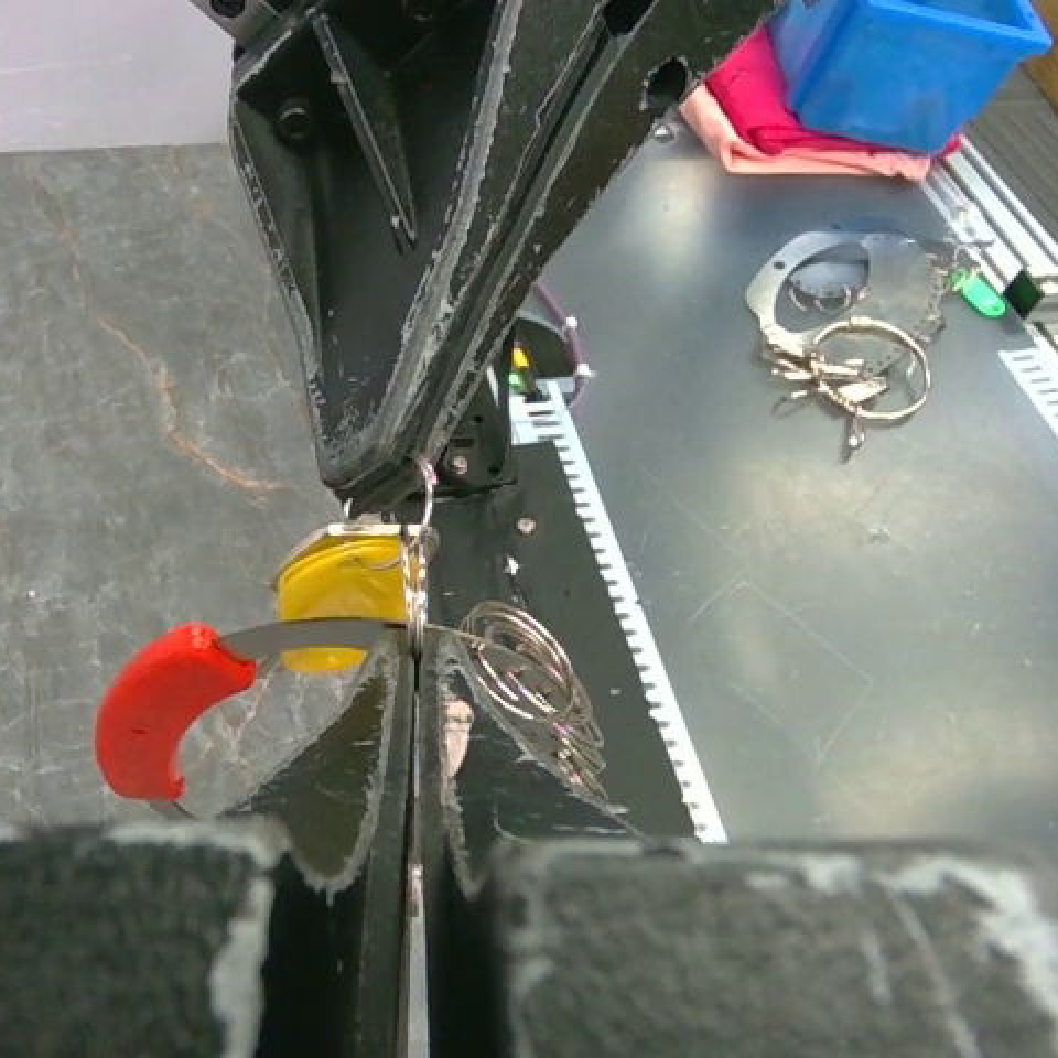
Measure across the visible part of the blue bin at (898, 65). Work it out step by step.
Physical size ≈ 16.5 cm
Opposite edges: (785, 77), (1006, 77)
Size in the image = 1006 - 785 = 221 px
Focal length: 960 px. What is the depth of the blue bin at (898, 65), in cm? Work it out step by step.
Depth = focal length * physical size / size in the image = 960 * 16.5 / 221 = 71.7 cm
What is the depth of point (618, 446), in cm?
60.1
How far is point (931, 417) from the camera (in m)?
0.644
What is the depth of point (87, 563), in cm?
51.5
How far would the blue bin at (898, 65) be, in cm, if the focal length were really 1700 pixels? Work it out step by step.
Depth = focal length * physical size / size in the image = 1700 * 16.5 / 221 = 126.9 cm
